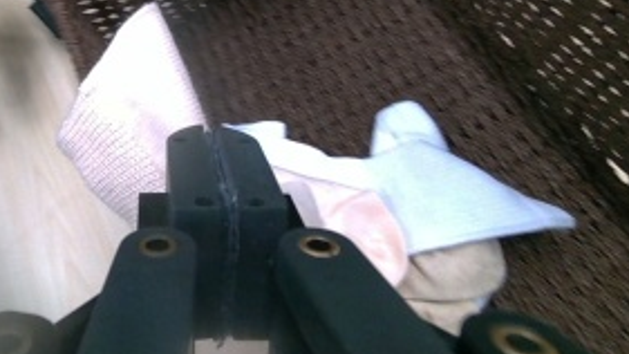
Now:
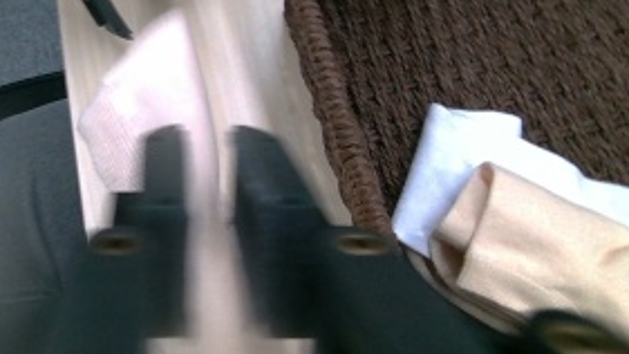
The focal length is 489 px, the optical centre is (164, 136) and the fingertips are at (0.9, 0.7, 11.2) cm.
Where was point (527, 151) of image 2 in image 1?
[287, 146]
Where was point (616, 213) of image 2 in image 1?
[342, 178]
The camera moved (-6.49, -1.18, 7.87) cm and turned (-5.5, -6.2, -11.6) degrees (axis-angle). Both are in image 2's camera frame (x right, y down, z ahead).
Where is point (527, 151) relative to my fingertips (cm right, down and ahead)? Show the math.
Match in image 1: (287, 146)
Lens distortion: small
Corrected for the turn = (287, 146) rotated by (5.5, 6.2, 11.6) degrees = (345, 130)
Parallax in x = 345 - 527 = -182 px
Pixels from centre = 345 - 164 = 181 px
Depth = (focal length * move right - pixels from centre * move ahead) / parallax = (489 * (-6.49) - 181 * 7.87) / (-182) = (-3173.61 - 1424.47) / (-182) = -4598.08 / (-182) = 25.3 cm
Right of the camera: about 19.0 cm
Down from the camera: about 0.8 cm
From the fingertips = (right, down, depth) - fingertips = (19.0, 0.8, 25.3) - (0.9, 0.7, 11.2) = (18.1, 0.1, 14.1) cm
Is that point where the fingertips would close? no
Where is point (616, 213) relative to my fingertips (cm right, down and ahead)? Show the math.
Match in image 1: (342, 178)
Lens distortion: small
Corrected for the turn = (342, 178) rotated by (5.5, 6.2, 11.6) degrees = (395, 174)
Parallax in x = 395 - 616 = -221 px
Pixels from centre = 395 - 164 = 231 px
Depth = (focal length * move right - pixels from centre * move ahead) / parallax = (489 * (-6.49) - 231 * 7.87) / (-221) = (-3173.61 - 1817.97) / (-221) = -4991.58 / (-221) = 22.6 cm
Right of the camera: about 21.1 cm
Down from the camera: about 3.6 cm
From the fingertips = (right, down, depth) - fingertips = (21.1, 3.6, 22.6) - (0.9, 0.7, 11.2) = (20.2, 2.9, 11.4) cm
Is that point where the fingertips would close? no
